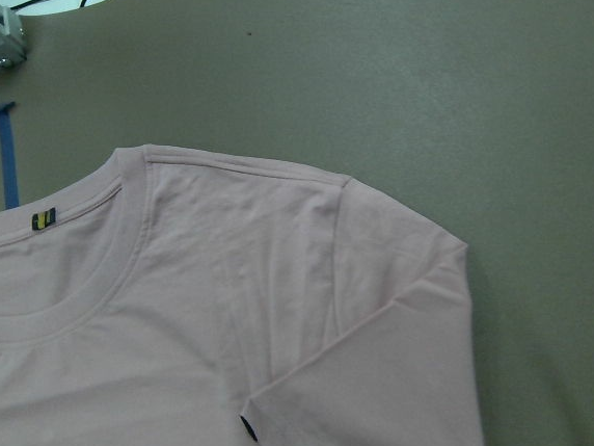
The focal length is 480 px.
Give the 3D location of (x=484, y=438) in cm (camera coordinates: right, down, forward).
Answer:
(9.0, 10.3, 22.9)

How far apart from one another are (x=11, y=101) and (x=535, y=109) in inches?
13.78

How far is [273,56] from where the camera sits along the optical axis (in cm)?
31.3

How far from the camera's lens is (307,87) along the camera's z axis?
0.301 metres

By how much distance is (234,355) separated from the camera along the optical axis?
26.5 cm

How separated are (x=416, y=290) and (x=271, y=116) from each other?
13.8cm

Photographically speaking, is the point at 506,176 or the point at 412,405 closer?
the point at 412,405

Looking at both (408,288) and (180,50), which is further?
(180,50)

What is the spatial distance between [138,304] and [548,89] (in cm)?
26.6

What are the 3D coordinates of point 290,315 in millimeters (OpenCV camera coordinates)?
(-4, 51, 264)

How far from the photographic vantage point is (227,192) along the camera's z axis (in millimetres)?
292

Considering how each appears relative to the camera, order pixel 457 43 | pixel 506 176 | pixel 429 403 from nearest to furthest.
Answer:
pixel 429 403 < pixel 506 176 < pixel 457 43

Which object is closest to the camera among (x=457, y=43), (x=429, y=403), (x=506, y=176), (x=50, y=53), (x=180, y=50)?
(x=429, y=403)

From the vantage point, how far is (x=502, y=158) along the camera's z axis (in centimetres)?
26.2

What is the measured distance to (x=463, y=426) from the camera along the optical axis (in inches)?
9.08

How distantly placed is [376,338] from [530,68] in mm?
178

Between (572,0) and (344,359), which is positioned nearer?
(344,359)

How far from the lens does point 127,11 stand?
1.145 ft

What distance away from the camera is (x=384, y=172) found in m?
0.275

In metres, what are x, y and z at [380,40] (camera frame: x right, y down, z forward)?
(0.052, -0.115, 0.299)

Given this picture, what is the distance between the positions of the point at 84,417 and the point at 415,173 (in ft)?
0.762

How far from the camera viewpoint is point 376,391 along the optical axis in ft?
0.799

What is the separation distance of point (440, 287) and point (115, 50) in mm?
272
